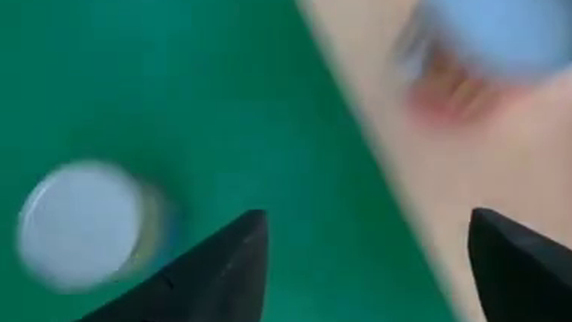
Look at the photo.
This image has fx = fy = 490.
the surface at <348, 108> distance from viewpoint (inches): 15.4
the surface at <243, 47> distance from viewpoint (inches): 15.9
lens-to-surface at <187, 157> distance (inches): 15.6
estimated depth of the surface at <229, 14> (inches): 16.2
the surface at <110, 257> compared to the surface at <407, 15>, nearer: surface at <407, 15>
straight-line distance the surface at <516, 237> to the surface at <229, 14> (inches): 14.3
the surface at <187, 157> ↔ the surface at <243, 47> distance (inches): 3.9
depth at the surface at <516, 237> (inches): 3.3
